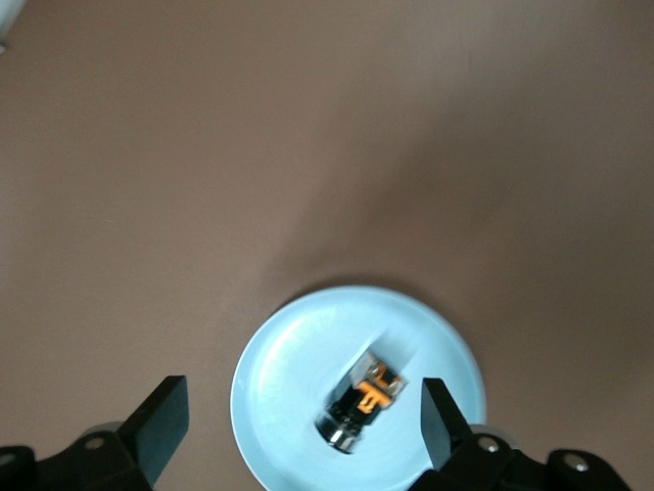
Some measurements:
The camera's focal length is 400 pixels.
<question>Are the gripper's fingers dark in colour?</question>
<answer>Yes, they're black.</answer>
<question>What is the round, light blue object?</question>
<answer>It looks like a plate or shallow dish.</answer>
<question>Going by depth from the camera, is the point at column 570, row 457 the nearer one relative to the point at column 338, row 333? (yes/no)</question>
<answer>yes</answer>
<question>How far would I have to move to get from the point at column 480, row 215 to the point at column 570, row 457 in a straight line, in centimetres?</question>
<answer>It comes to 21.4 cm.</answer>
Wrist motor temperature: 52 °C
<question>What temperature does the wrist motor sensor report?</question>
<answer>The wrist motor sensor reports 52 °C.</answer>
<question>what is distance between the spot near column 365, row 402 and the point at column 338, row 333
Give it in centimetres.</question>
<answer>5.2 cm</answer>
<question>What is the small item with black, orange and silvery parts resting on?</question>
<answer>On the blue plate</answer>
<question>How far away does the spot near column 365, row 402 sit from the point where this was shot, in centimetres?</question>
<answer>The depth is 26.9 cm.</answer>
